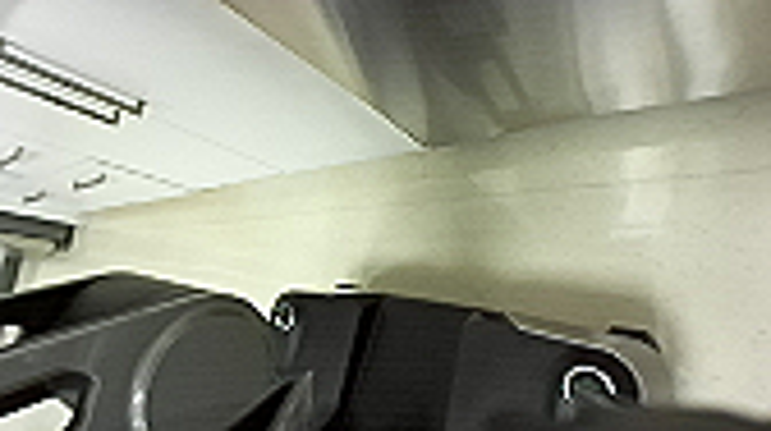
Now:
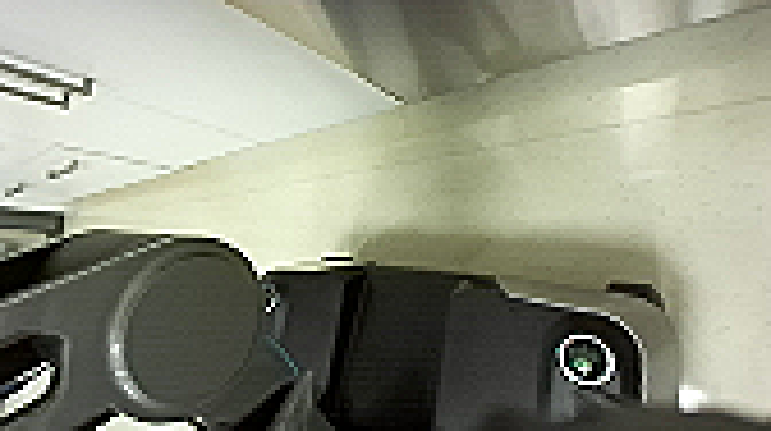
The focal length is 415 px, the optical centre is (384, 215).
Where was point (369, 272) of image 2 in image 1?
[383, 301]
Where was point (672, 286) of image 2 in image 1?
[667, 333]
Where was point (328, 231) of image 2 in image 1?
[342, 260]
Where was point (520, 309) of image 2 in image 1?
[529, 342]
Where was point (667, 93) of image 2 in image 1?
[666, 159]
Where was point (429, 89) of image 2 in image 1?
[446, 136]
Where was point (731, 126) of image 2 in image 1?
[723, 192]
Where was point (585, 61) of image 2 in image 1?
[591, 125]
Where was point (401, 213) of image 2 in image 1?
[413, 248]
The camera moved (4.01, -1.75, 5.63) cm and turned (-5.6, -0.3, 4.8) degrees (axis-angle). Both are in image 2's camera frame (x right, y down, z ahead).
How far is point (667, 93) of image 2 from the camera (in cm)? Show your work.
Same point in image 1: (666, 159)
Lens distortion: small
Corrected for the turn = (666, 159) rotated by (5.6, 0.3, -4.8) degrees = (668, 92)
Disparity in x = 668 − 667 = 1 px, too small to triangulate
Estimated depth ≈ 68.0 cm
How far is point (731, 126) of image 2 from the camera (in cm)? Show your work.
Same point in image 1: (723, 192)
Lens distortion: small
Corrected for the turn = (723, 192) rotated by (5.6, 0.3, -4.8) degrees = (726, 122)
Disparity in x = 726 − 731 = -5 px, too small to triangulate
Estimated depth ≈ 62.8 cm
